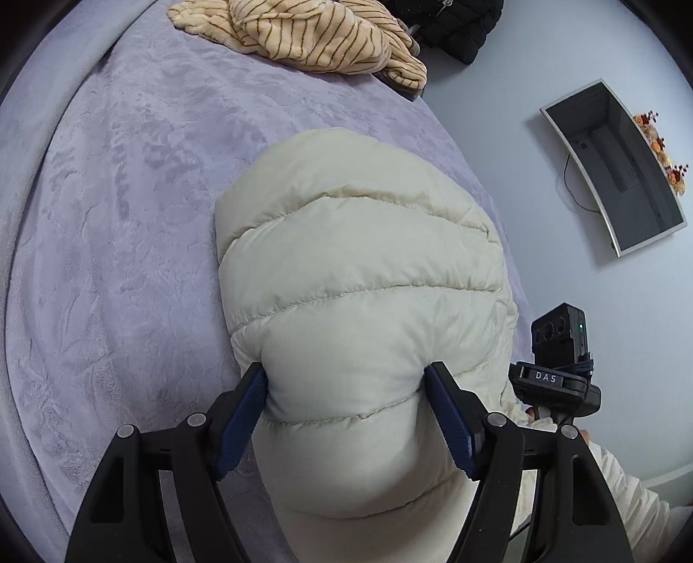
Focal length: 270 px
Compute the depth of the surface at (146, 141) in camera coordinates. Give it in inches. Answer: 5.4 in.
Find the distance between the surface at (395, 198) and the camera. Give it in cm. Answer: It's roughly 12.4 cm from the lens.
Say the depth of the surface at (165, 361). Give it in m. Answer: 0.126 m or so.
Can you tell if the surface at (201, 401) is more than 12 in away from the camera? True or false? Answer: False
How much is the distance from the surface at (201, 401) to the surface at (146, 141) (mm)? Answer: Just about 196 mm.
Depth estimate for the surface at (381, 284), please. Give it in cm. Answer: Somewhere near 10.7 cm.
